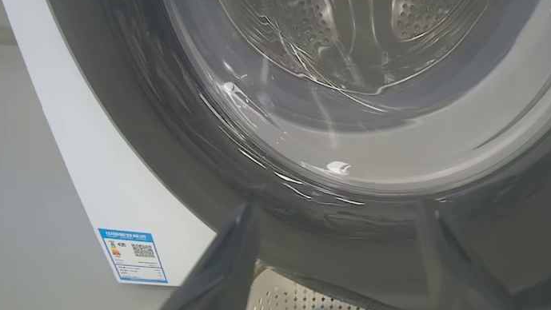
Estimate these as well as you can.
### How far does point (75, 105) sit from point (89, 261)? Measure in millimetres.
328

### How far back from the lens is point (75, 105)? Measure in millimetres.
411

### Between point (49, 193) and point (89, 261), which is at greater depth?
point (49, 193)

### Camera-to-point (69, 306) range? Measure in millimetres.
592

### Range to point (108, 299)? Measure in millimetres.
599

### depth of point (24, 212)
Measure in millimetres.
740

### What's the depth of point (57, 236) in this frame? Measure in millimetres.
692

